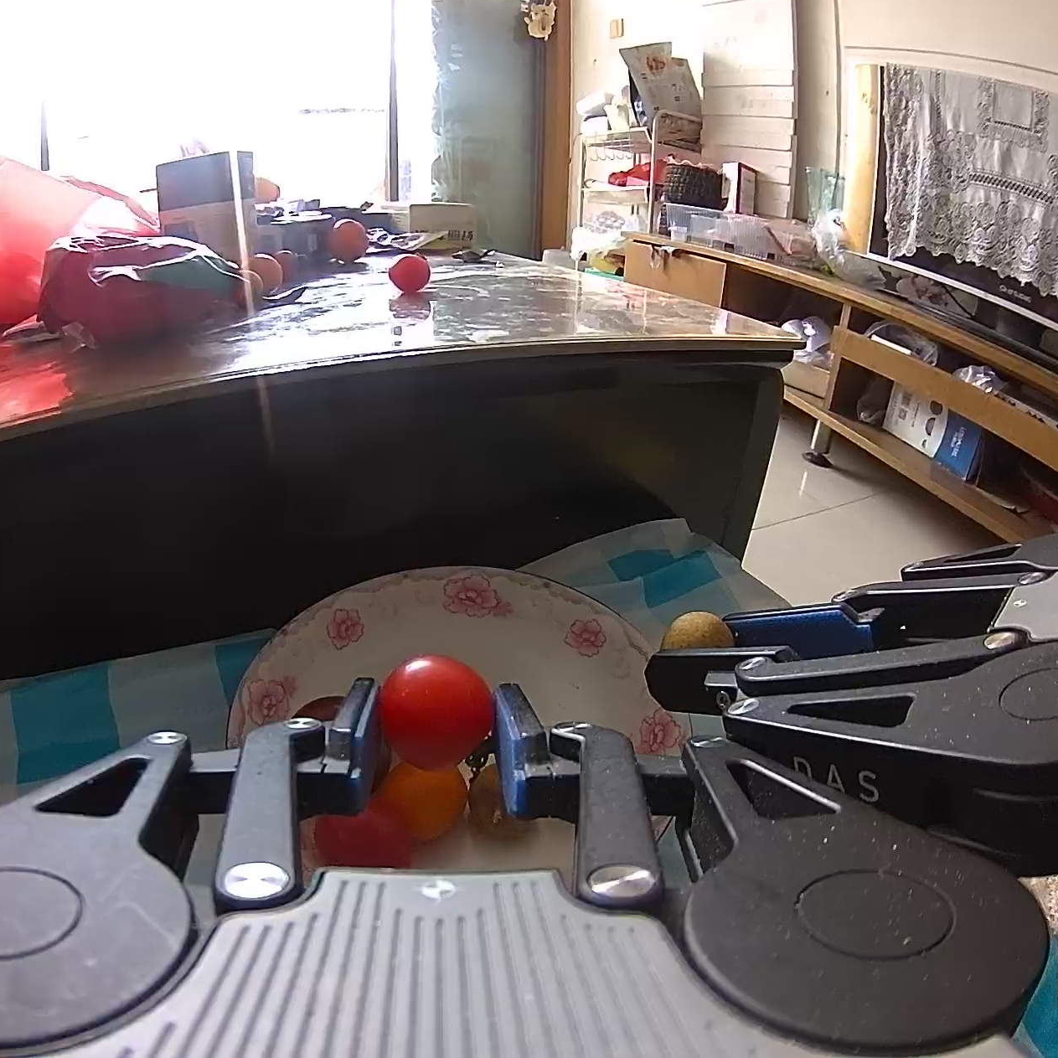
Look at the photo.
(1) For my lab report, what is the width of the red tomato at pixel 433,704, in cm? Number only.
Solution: 2.6
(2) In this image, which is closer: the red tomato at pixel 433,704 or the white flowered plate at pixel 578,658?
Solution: red tomato
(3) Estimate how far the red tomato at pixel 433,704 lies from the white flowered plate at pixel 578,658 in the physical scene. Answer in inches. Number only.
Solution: 6.2
